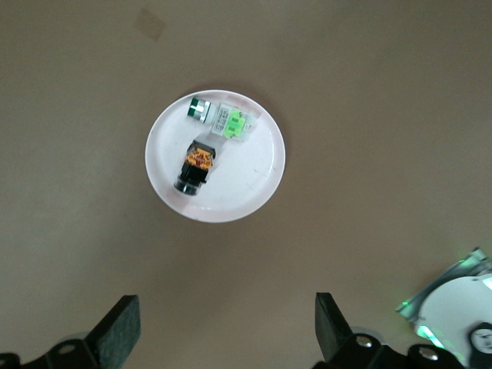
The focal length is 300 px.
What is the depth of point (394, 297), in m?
0.571
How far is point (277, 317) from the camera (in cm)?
55.3
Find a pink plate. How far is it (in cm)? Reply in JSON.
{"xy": [246, 177], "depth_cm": 42.9}
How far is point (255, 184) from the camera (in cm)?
43.4
